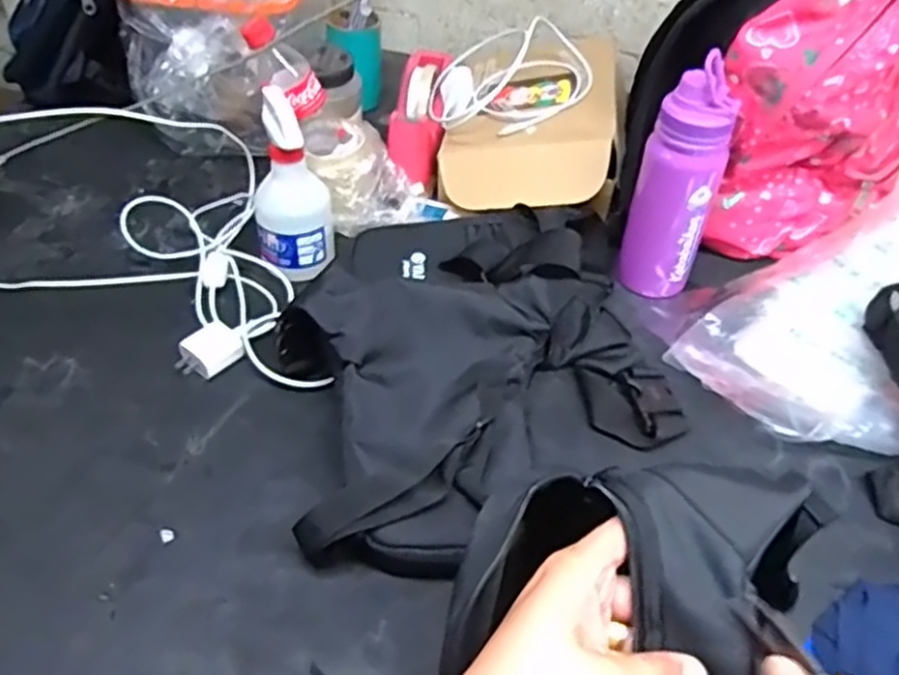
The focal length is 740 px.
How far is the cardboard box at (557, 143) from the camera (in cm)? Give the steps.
Opposite edges: (443, 136), (616, 134)
True size ≈ 21.5 cm
Size in pixels = sqrt((616 - 443)^2 + (136 - 134)^2) = 173 px
Depth = focal length * true size / size in pixels = 740 * 21.5 / 173 = 92.0 cm
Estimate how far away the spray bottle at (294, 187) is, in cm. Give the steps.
Opposite edges: (281, 88), (292, 282)
True size ≈ 19.7 cm
Size in pixels = sqrt((292 - 281)^2 + (282 - 88)^2) = 194 px
Depth = focal length * true size / size in pixels = 740 * 19.7 / 194 = 75.1 cm
